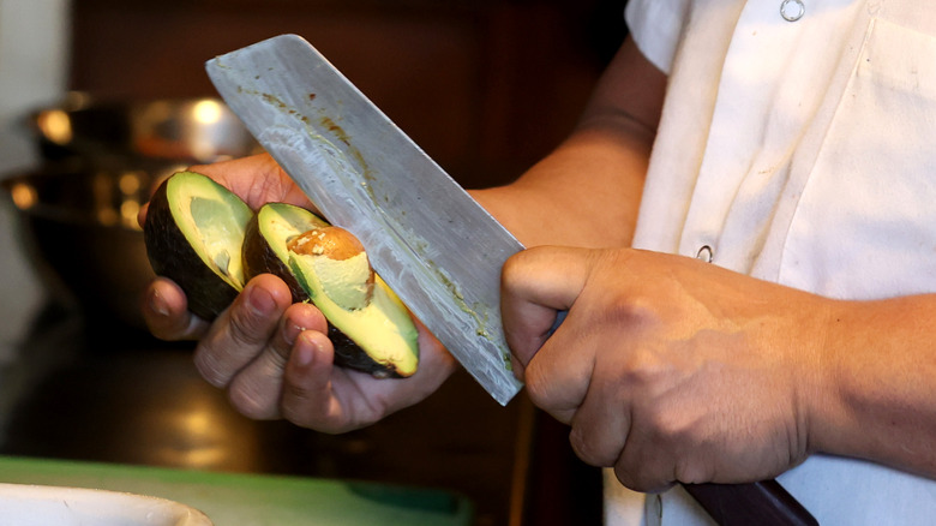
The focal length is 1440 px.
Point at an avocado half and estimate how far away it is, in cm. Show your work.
Location: (335, 287)
Edges: (259, 209), (415, 370)
Span in the image = √((415 − 259)² + (370 − 209)²) = 224 px
Physical span ≈ 9.7 cm
Depth = focal length × physical span ÷ span in the image = 1440 × 9.7 ÷ 224 = 62.4 cm
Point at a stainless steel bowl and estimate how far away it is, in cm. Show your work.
Location: (139, 131)
Edges: (31, 129), (255, 141)
Span in the image = √((255 − 31)² + (141 − 129)²) = 224 px
Physical span ≈ 22.0 cm
Depth = focal length × physical span ÷ span in the image = 1440 × 22.0 ÷ 224 = 141.4 cm
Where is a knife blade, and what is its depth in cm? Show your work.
Location: (379, 197)
Edges: (250, 46), (520, 384)
Span in the image = √((520 − 250)² + (384 − 46)²) = 433 px
Physical span ≈ 18.4 cm
Depth = focal length × physical span ÷ span in the image = 1440 × 18.4 ÷ 433 = 61.2 cm
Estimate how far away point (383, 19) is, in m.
1.786
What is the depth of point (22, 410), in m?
0.749
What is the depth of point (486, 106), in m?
1.797
